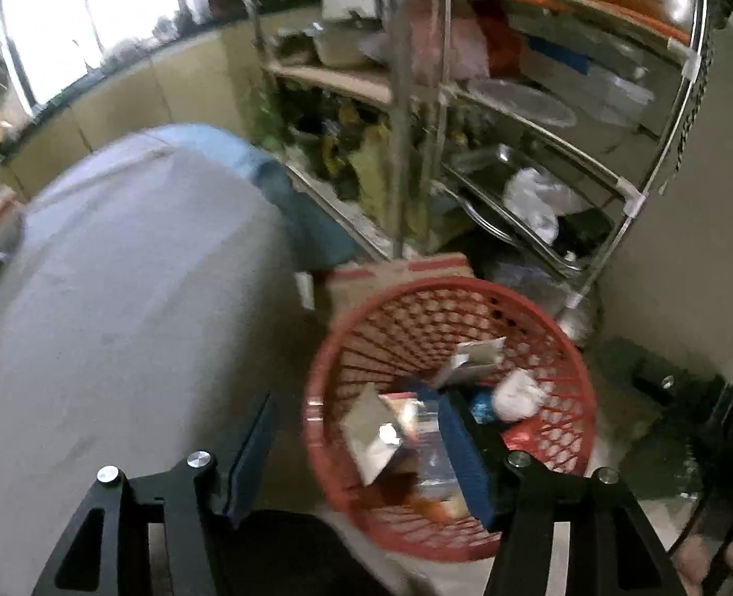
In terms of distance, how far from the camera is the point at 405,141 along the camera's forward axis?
50.0 centimetres

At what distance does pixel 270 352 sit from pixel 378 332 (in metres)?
0.103

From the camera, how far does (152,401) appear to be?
0.178 meters

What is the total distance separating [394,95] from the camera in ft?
1.436

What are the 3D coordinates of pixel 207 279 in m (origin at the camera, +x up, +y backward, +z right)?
(0.015, -0.230, -0.123)

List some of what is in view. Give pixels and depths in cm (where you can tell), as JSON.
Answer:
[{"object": "blue cloth", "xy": [299, 205]}, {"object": "crumpled white tissue", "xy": [517, 395], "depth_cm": 26.5}, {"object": "steel rack", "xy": [540, 126], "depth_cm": 33.2}, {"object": "red mesh basket", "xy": [399, 316]}]

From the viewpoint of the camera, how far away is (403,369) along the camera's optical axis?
1.169 feet

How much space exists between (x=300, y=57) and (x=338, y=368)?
0.844m

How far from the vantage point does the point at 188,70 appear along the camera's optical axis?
102.9 centimetres

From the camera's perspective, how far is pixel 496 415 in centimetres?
27.6

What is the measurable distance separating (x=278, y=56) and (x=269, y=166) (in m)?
0.658

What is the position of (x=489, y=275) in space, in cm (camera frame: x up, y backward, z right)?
(5.2, -67.1, 26.7)

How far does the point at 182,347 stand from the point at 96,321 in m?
0.122

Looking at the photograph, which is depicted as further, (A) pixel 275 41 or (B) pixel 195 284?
(A) pixel 275 41

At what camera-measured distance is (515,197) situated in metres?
0.478

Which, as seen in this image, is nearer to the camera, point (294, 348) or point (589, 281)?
point (294, 348)

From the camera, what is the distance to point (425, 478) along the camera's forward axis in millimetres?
263

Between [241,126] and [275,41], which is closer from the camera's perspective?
[275,41]
